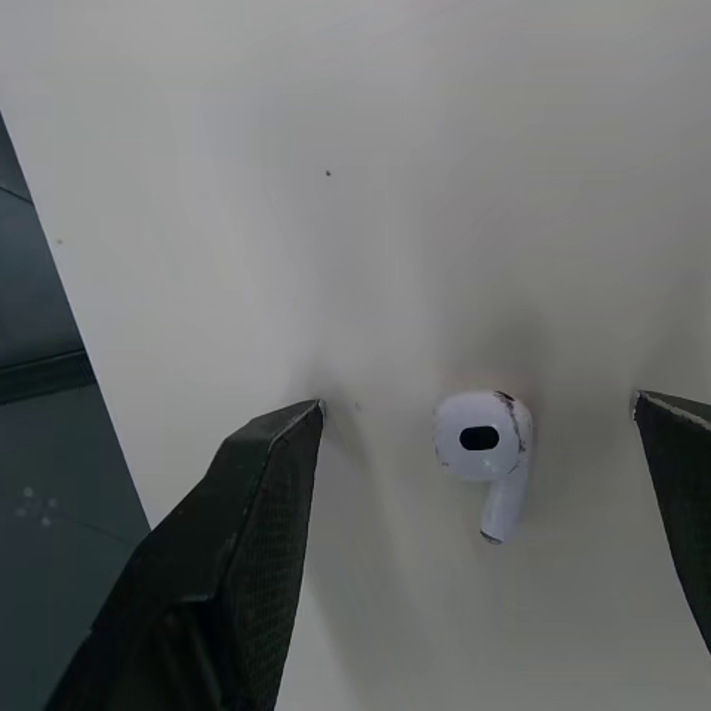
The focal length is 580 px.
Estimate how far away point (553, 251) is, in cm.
9.6
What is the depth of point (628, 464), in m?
0.105
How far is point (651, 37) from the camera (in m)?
0.086
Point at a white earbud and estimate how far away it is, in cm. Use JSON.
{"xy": [483, 428], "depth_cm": 9.8}
